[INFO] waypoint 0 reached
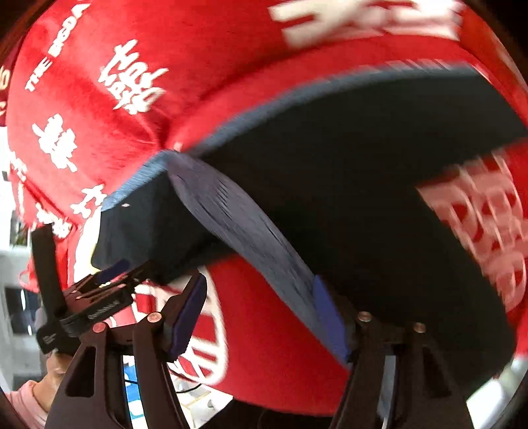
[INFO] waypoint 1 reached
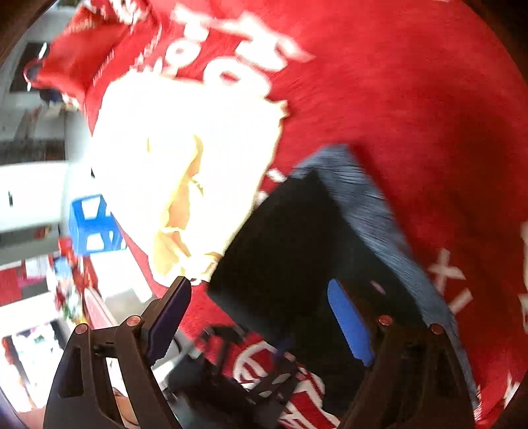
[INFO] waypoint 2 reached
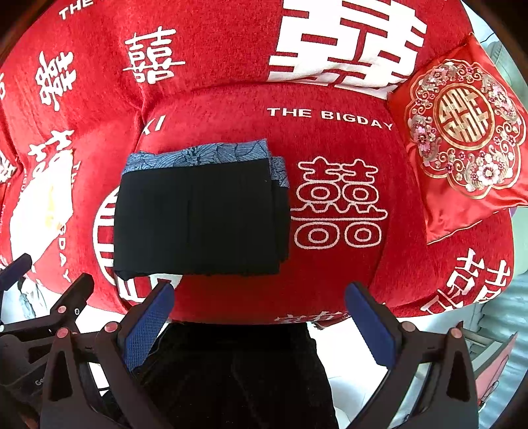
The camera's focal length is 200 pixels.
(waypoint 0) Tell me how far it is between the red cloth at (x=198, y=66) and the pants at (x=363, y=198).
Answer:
about 24.9 cm
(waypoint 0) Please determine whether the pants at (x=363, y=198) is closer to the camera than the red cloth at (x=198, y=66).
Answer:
yes
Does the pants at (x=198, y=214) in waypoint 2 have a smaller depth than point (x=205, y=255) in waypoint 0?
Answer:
no
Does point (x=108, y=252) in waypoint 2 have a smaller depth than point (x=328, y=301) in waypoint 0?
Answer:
no
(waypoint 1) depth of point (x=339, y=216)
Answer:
about 20.8 cm
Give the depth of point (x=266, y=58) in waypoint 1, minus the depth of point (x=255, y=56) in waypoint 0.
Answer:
3.5 cm
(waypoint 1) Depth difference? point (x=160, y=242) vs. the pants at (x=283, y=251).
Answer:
about 6.4 cm
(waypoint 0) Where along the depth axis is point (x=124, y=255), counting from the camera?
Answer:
about 32.5 cm
